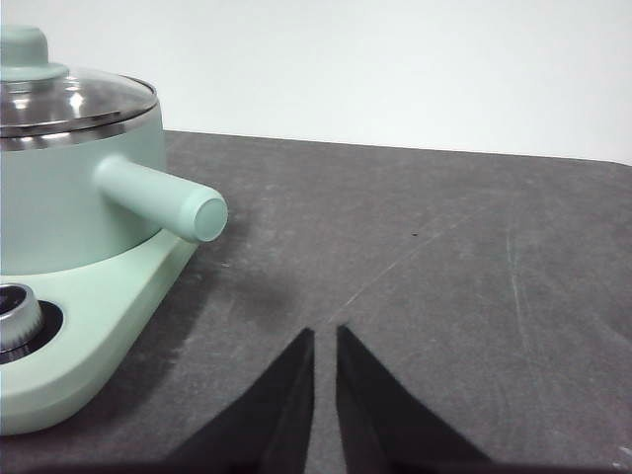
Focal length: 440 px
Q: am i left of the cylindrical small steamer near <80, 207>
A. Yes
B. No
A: B
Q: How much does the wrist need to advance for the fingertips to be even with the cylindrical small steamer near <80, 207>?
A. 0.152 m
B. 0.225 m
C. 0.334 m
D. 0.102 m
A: A
